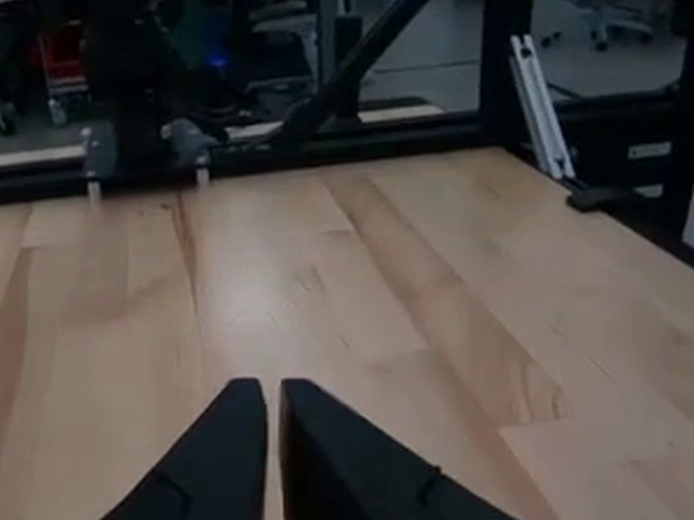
Q: From the camera, how far is pixel <683, 481>?
A: 14.2 inches.
Q: From the camera, how far is pixel <114, 87>?
A: 27.1 inches.
Q: Would you say pixel <648, 61> or pixel <124, 405> is farther from the camera?
A: Pixel <648, 61>.
Q: Give the 3D distance separating pixel <558, 439> and pixel <648, 61>.
A: 202.5 inches.
Q: Tell me how far into the scene pixel <558, 439> sits, measured from the camera.
A: 15.1 inches.
